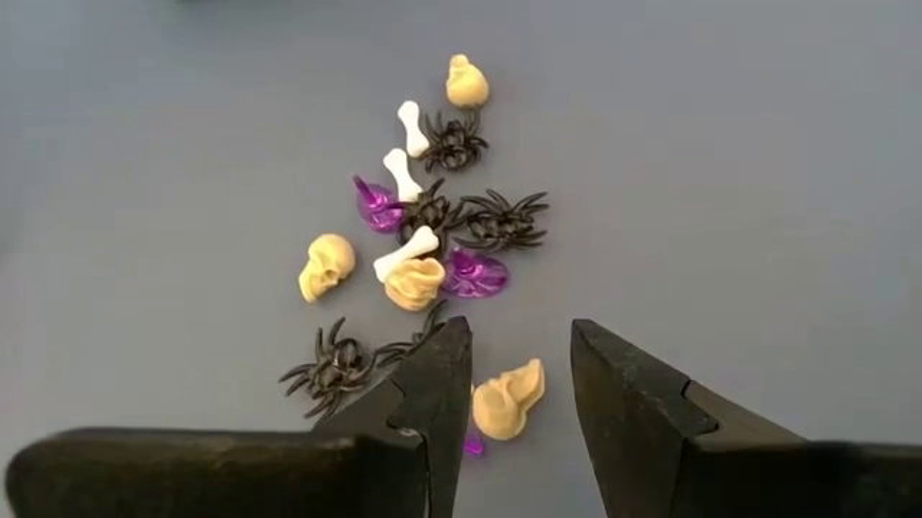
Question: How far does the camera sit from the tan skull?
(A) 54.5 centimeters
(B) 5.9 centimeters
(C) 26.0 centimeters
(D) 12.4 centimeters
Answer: (D)

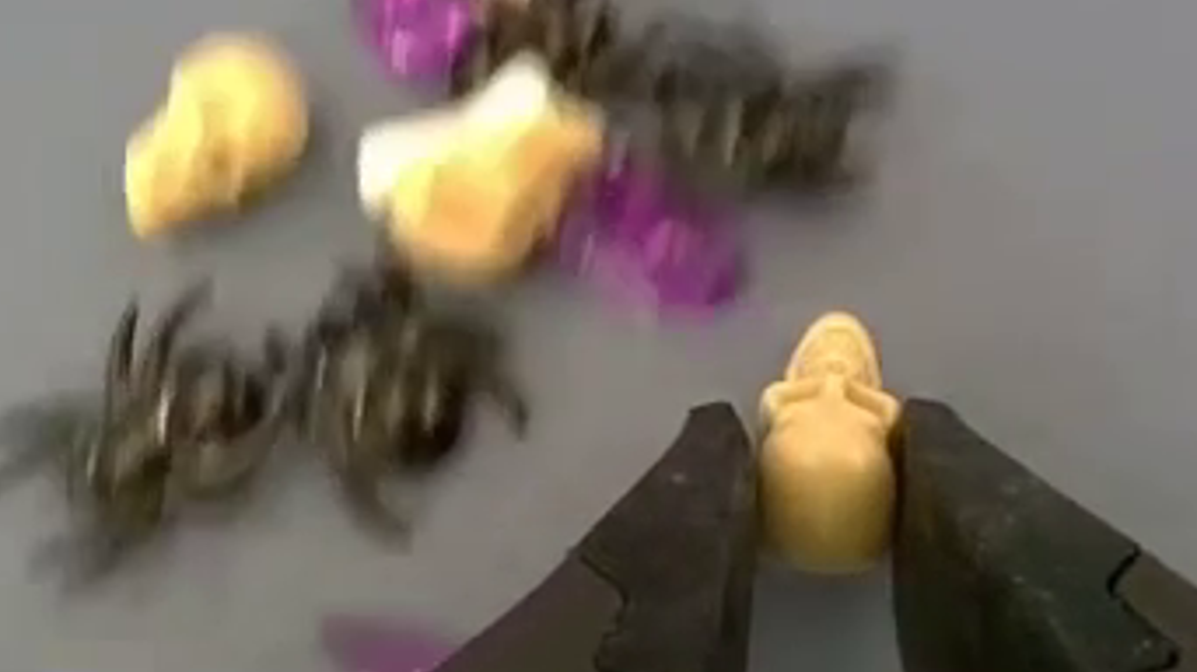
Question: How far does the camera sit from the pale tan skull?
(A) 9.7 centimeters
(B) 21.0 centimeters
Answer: (A)

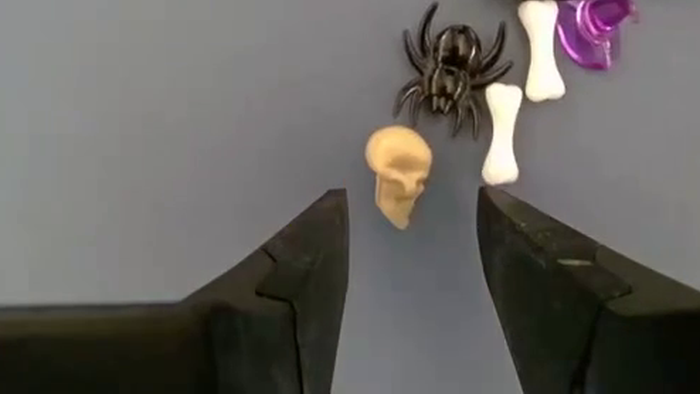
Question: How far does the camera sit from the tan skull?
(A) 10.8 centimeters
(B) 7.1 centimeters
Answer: (A)

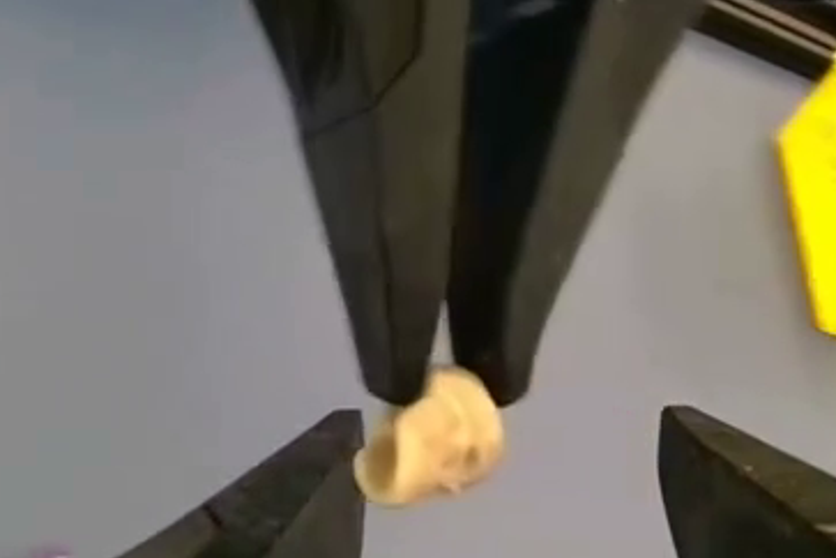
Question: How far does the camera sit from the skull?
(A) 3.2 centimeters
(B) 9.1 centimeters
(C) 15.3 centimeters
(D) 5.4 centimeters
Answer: (B)

